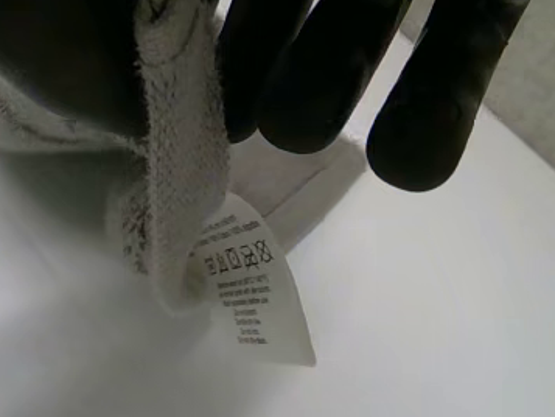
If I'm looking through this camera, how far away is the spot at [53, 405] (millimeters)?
204 millimeters.

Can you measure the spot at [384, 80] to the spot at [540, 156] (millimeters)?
roughly 202 millimeters

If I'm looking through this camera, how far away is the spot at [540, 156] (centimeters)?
The camera is 66.0 centimeters from the spot at [540, 156].

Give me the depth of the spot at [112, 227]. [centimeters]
26.6 centimeters from the camera.

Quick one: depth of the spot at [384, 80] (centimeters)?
Approximately 57.6 centimeters.

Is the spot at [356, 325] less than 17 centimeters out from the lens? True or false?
false

